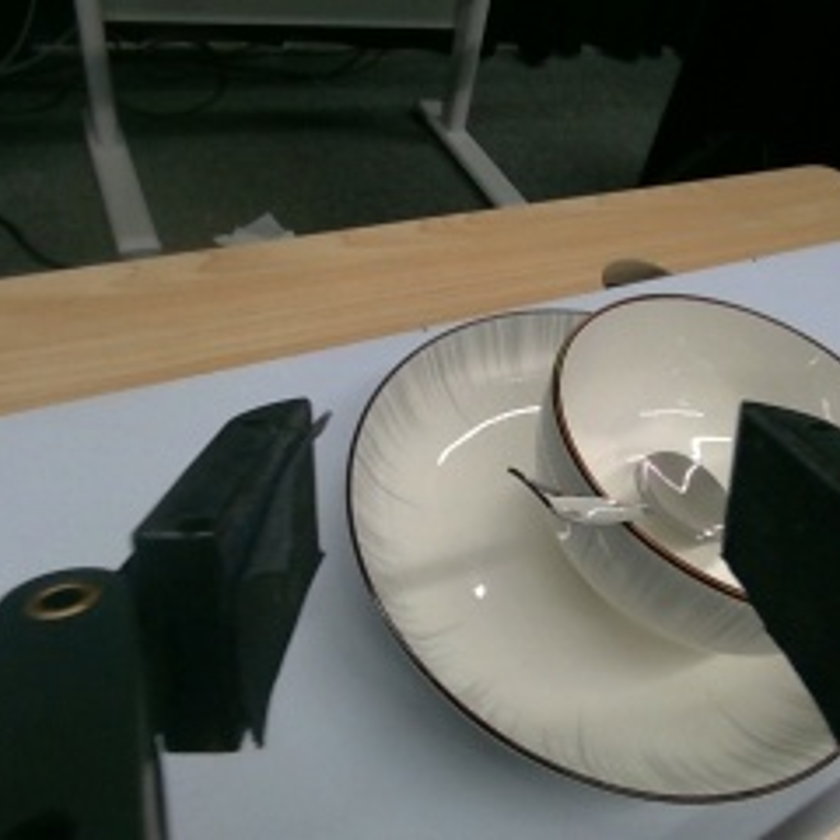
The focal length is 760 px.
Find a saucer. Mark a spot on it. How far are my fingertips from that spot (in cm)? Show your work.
Where the fingertips would meet: pixel (516, 471), depth ≈ 11.4 cm
Saucer: pixel (659, 722), depth ≈ 22.2 cm
Forward = object depth - fingertip depth = 22.2 - 11.4 = 10.8 cm
Right of the fingertips ≈ 5.1 cm
Down from the fingertips ≈ 8.1 cm
Straight-line distance = sqrt(forward^2 + right^2 + down^2) = sqrt(10.8^2 + 5.1^2 + 8.1^2) = 14.4 cm
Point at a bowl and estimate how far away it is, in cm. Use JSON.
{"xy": [670, 358], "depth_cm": 25.4}
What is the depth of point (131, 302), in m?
0.34
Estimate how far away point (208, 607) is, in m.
0.07
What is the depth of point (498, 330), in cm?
28.9
